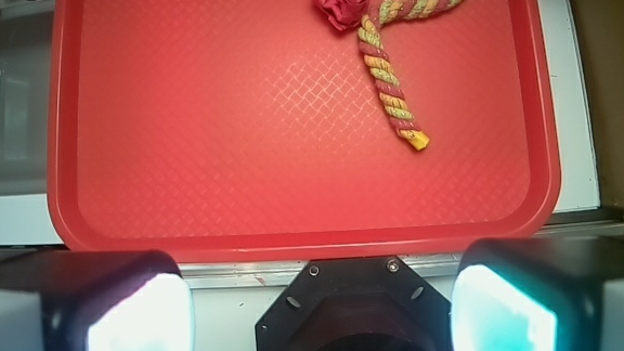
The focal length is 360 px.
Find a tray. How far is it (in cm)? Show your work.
Pixel: (195, 118)
Endpoints: (51, 90), (546, 67)
Size in pixels = √((546 − 51)² + (90 − 67)²) = 496 px
True size ≈ 40.5 cm
Depth = focal length × true size ÷ size in pixels = 360 × 40.5 ÷ 496 = 29.4 cm
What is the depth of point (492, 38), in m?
0.292
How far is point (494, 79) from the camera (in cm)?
28.9
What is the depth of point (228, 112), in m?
0.292
